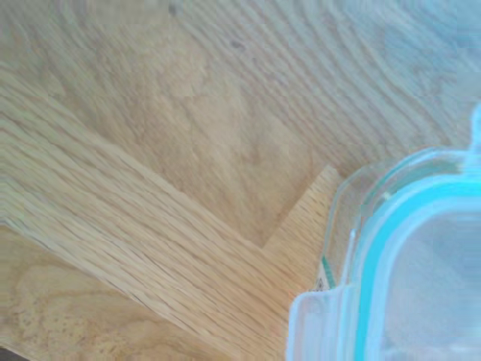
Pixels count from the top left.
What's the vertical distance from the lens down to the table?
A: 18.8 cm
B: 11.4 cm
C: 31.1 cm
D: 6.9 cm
A

